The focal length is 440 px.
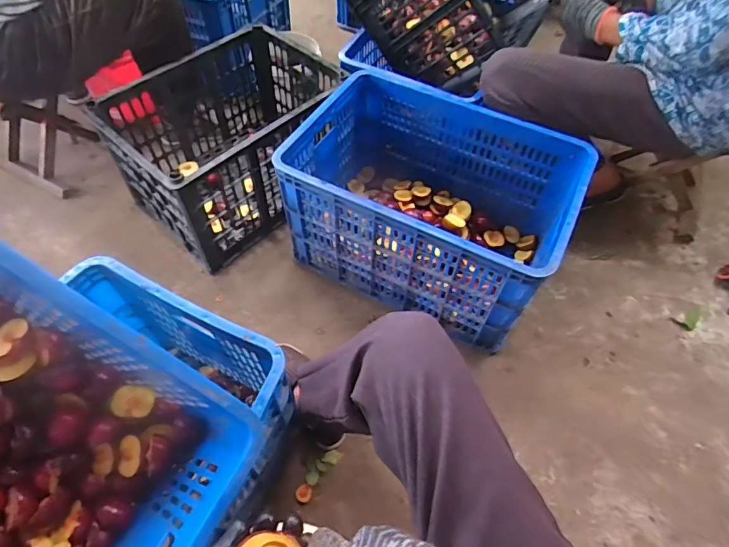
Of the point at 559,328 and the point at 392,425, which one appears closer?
the point at 392,425

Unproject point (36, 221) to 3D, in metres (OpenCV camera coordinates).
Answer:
(-0.840, -0.132, 1.129)

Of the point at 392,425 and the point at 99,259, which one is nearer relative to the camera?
the point at 392,425

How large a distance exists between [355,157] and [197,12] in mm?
561

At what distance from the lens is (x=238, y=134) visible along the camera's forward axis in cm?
126.4

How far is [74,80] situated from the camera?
101.7 centimetres

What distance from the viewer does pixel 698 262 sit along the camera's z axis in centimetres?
106.3

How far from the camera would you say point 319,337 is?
97.2 cm

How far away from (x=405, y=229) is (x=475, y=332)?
0.949 ft

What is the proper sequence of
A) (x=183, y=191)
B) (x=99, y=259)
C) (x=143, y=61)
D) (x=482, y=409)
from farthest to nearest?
(x=143, y=61) → (x=183, y=191) → (x=99, y=259) → (x=482, y=409)

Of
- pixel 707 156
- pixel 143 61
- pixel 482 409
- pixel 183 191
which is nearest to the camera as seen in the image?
pixel 482 409

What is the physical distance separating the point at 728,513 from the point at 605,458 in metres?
0.202

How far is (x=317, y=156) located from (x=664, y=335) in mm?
854

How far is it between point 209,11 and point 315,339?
913mm

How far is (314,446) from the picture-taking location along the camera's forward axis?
82.7 centimetres

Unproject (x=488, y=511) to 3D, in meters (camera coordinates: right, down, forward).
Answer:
(0.116, 0.222, 0.413)

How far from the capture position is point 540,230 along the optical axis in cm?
107.2

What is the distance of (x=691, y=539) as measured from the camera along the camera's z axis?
74.9 cm

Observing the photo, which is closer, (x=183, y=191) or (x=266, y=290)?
(x=183, y=191)

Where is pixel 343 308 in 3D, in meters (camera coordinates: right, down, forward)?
(-0.050, 0.083, 1.039)

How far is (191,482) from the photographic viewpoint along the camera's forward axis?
0.527 meters

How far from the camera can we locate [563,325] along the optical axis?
993 mm

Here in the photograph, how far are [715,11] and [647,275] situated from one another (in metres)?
0.556
